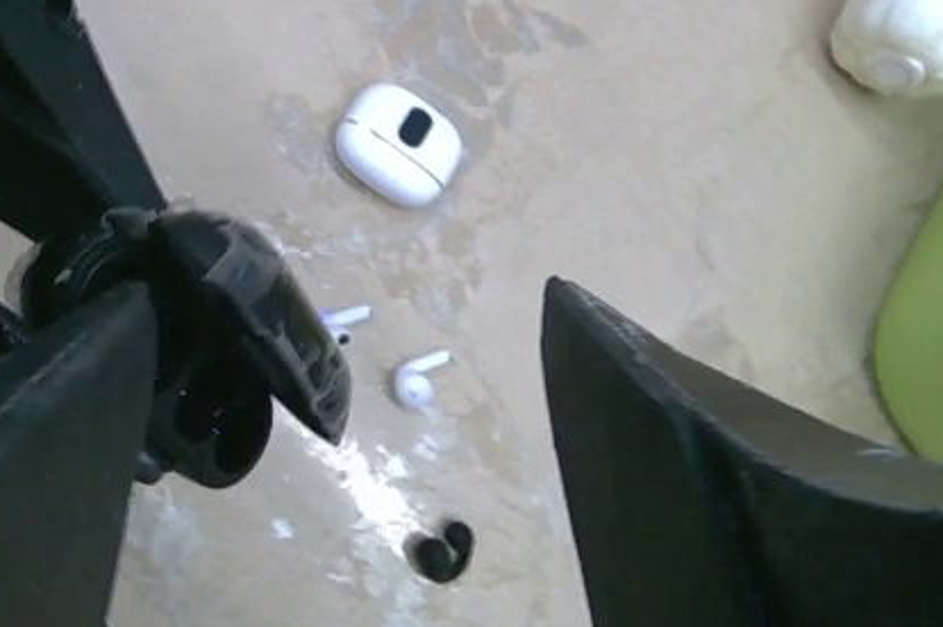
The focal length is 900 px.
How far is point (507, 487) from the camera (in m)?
0.391
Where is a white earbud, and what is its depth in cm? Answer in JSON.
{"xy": [414, 394], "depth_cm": 37.5}
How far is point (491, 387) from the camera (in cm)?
39.8
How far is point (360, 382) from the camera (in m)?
0.379
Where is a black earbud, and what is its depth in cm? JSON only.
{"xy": [439, 555], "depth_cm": 36.7}
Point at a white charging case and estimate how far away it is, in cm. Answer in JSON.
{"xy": [398, 144], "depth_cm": 38.0}
